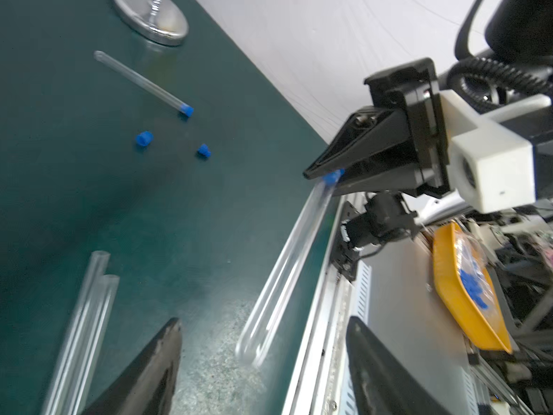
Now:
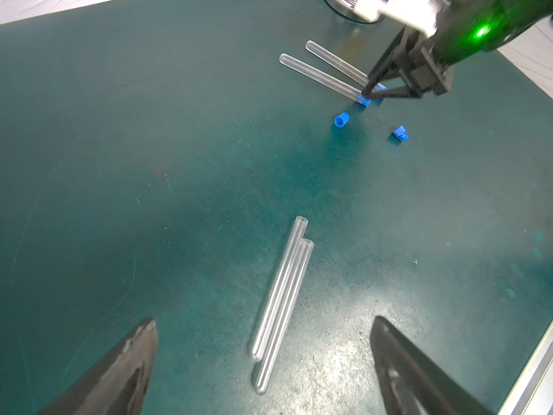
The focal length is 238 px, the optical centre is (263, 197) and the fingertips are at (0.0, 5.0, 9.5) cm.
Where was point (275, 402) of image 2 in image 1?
out of view
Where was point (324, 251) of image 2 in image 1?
[135, 280]
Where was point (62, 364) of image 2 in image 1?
out of view
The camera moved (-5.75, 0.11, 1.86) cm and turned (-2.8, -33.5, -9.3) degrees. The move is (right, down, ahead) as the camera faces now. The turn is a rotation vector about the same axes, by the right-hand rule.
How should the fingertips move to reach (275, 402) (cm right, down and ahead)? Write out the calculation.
In image 1: out of view, so can't triangulate
Estimated depth ≈ 23.0 cm
Right of the camera ≈ 1.2 cm
Down from the camera ≈ 18.6 cm
From the fingertips = (right, down, depth) - fingertips = (1.2, 18.6, 23.0) - (0.0, 5.0, 9.5) = (1.2, 13.6, 13.5) cm
Would the fingertips close on that exact spot? no
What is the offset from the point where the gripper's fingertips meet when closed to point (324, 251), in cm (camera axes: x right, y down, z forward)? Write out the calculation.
In image 1: (135, 280)
Lens distortion: small
Corrected for the turn = (135, 280) rotated by (2.8, 33.5, 9.3) degrees = (276, 249)
Parallax in x = 276 - 324 = -48 px
Pixels from centre = 276 - 263 = 13 px
Depth = (focal length · move right - pixels from centre · move ahead) / parallax = (238 · (-5.75) - 13 · 1.86) / (-48) = (-1368.5 - 24.18) / (-48) = -1392.68 / (-48) = 29.0 cm
Right of the camera ≈ 7.5 cm
Down from the camera ≈ 6.1 cm
From the fingertips = (right, down, depth) - fingertips = (7.5, 6.1, 29.0) - (0.0, 5.0, 9.5) = (7.5, 1.1, 19.5) cm
Would the fingertips close on that exact spot? no
